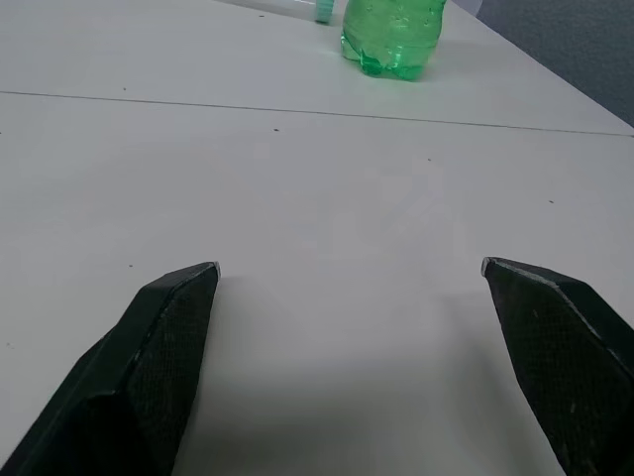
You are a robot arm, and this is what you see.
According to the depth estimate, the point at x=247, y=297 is 10.8 centimeters from the camera.
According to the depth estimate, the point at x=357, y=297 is 11.5 centimeters from the camera.
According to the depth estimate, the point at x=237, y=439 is 8.2 centimeters from the camera.
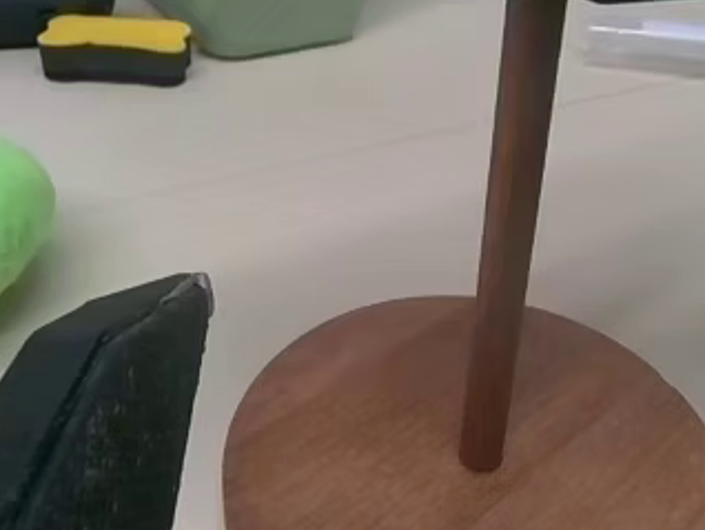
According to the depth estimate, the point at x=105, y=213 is 34.8 centimeters from the camera.
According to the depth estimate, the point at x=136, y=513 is 8.0 centimeters from the camera.
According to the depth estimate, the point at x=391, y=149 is 40.2 centimeters from the camera.
